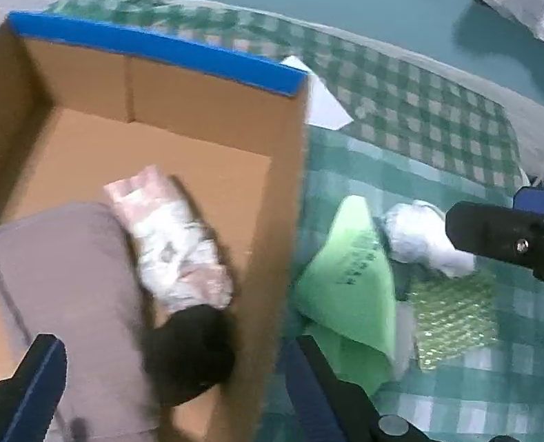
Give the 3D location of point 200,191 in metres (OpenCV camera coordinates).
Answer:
(-0.056, -0.024, 0.334)

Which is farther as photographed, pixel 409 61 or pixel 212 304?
pixel 409 61

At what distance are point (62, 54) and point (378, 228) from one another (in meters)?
0.297

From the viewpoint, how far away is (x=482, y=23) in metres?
0.786

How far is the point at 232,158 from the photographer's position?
35.0cm

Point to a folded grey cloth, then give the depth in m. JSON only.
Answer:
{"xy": [78, 310], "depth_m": 0.246}

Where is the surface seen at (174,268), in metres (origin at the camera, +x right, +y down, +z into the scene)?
(-0.062, 0.031, 0.265)

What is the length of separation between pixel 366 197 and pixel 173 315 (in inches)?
8.26

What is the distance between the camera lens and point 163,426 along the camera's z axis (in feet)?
0.851

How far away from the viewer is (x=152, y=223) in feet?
0.907

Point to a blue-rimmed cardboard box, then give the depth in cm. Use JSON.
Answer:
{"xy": [161, 52], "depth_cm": 26.2}

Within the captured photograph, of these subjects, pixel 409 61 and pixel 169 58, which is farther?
pixel 409 61

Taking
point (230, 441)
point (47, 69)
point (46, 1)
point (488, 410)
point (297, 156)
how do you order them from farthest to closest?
point (46, 1) > point (488, 410) > point (47, 69) > point (297, 156) > point (230, 441)

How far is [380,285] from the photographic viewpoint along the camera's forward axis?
316mm

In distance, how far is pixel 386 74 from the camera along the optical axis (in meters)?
0.892

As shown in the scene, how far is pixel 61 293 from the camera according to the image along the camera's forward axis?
250 mm

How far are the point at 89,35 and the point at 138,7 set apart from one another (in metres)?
0.641

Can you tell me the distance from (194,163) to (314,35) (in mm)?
644

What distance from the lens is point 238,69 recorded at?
0.268 metres
